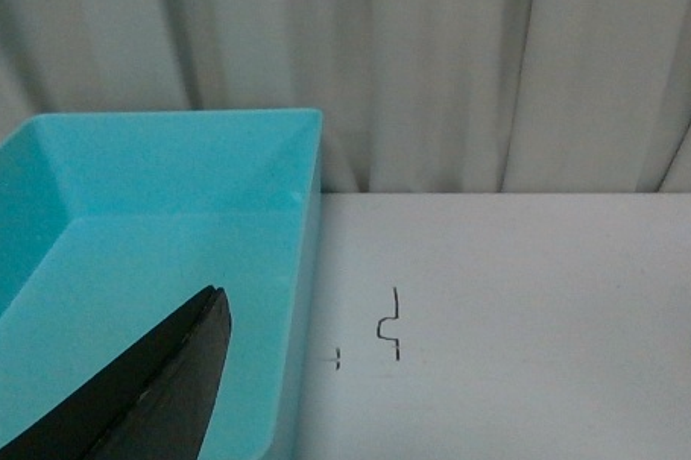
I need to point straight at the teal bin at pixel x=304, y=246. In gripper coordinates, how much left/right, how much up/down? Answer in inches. You'd move 2.9 in to the left and 6.6 in down.
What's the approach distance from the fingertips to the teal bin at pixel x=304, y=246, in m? 0.229 m from the fingertips.
